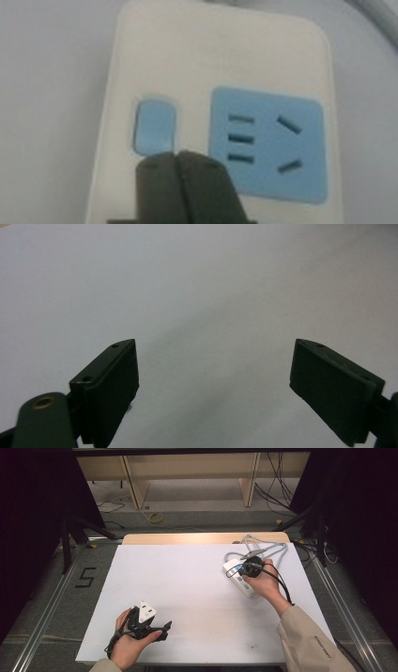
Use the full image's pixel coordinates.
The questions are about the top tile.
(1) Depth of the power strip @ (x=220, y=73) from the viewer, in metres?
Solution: 0.158 m, roughly.
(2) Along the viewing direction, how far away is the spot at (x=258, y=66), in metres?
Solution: It's about 0.162 m away.
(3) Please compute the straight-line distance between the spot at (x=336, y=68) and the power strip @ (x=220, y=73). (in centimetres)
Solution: The distance is about 6.9 cm.
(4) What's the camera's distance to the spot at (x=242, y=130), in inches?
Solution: I'd estimate 5.9 in.
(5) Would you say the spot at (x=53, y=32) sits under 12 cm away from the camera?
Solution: no
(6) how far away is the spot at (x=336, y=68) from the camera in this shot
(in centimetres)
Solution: Its depth is about 20.8 cm.
